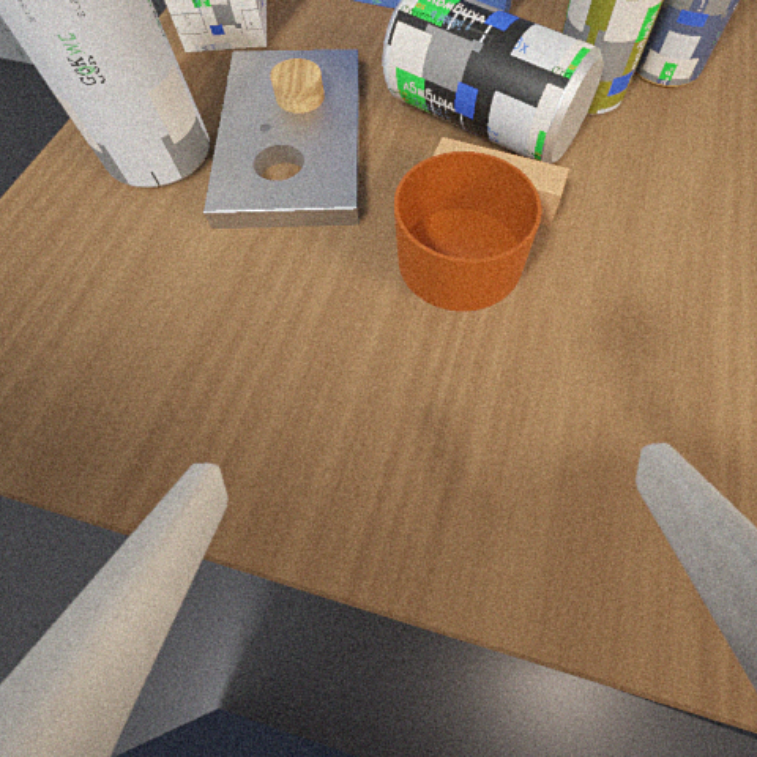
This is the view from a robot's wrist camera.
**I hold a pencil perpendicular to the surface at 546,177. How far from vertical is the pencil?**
0°

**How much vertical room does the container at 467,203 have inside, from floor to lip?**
4 centimeters

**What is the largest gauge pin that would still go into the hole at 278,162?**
3 centimeters

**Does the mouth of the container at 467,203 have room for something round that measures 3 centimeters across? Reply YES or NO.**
YES

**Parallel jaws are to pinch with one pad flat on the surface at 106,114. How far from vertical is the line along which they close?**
90°

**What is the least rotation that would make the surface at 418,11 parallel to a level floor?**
26°

